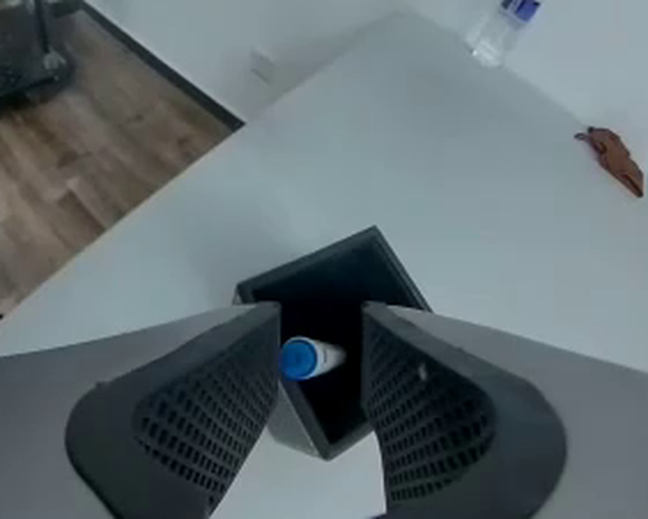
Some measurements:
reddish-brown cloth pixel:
[616, 161]
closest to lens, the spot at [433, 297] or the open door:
open door not found
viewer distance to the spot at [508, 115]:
50.6 cm
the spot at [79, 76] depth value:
93.4 cm
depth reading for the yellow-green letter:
no yellow-green letter visible
